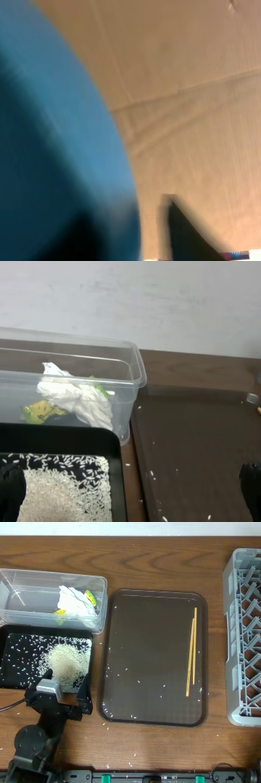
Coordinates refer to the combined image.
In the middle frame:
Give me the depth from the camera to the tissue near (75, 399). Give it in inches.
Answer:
Approx. 11.3 in
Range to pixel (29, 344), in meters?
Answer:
Approx. 0.372 m
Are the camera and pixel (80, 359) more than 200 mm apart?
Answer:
Yes
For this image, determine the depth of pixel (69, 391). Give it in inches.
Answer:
Approx. 11.0 in
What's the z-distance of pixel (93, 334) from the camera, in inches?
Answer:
Approx. 23.2 in
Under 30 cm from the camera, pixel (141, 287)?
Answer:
No
